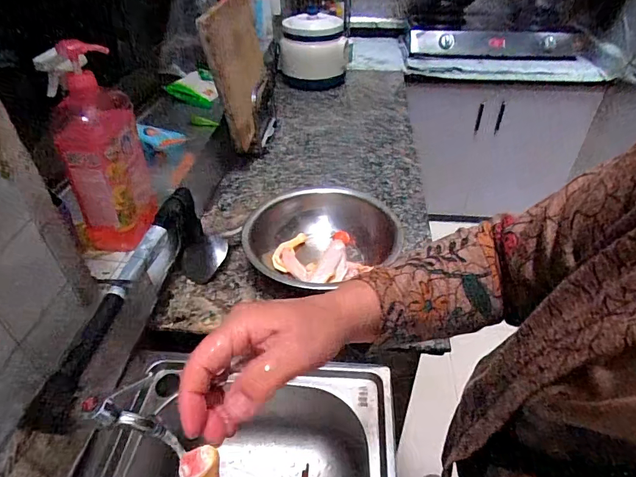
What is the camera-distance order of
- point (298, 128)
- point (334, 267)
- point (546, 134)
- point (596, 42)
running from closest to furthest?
1. point (334, 267)
2. point (298, 128)
3. point (596, 42)
4. point (546, 134)

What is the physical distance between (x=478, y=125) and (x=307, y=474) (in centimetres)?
152.5

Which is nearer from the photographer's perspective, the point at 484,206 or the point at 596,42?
the point at 596,42

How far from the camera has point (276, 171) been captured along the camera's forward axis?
103.2cm

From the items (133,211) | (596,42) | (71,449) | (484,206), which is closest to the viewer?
(71,449)

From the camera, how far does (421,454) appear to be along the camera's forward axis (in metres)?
1.18

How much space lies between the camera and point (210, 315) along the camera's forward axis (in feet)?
2.25

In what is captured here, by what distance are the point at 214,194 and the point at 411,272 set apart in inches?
28.24

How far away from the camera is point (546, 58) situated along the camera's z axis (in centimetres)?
160.6

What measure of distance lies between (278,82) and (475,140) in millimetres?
925

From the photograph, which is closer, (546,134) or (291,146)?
(291,146)

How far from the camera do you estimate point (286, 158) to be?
1078 millimetres

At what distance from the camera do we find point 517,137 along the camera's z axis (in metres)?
1.77

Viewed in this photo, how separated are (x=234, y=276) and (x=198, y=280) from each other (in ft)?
0.21

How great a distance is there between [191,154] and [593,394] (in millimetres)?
860

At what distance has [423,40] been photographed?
5.549ft

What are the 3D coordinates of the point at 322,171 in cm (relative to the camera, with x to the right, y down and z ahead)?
(1.1, -17.0, 103.7)

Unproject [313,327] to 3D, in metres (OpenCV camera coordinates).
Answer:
(-0.003, 0.057, 0.261)

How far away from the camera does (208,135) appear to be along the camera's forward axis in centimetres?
93.2

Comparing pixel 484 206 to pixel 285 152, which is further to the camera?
pixel 484 206

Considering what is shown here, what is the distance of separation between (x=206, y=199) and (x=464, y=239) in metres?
0.72

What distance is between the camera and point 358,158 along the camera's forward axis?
1.08m

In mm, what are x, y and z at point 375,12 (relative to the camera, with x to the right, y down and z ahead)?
(270, -1065, 1912)
